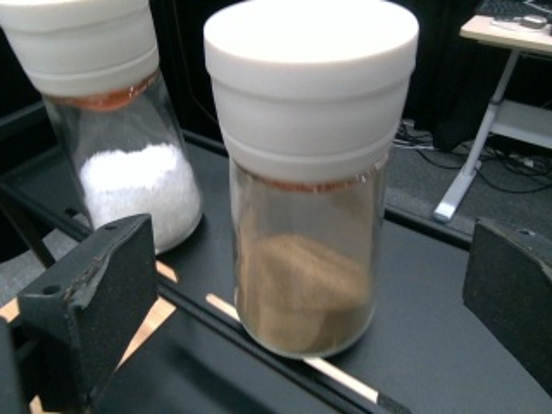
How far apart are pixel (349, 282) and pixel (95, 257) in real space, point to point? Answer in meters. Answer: 0.095 m
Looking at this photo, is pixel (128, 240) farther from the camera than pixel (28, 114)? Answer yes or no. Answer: no
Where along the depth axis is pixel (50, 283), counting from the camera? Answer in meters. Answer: 0.065 m
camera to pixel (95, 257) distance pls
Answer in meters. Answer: 0.073 m
